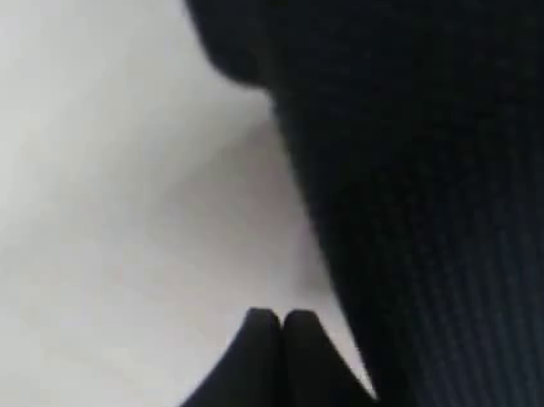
camera-to-point [124, 324] distance	15.0 cm
farther from lens, point [7, 156] or point [310, 361]	Point [7, 156]
measured distance point [252, 101] to point [164, 35]	1.9 cm
depth to point [252, 101]	11.3 cm
distance from camera to point [164, 35]	10.7 cm
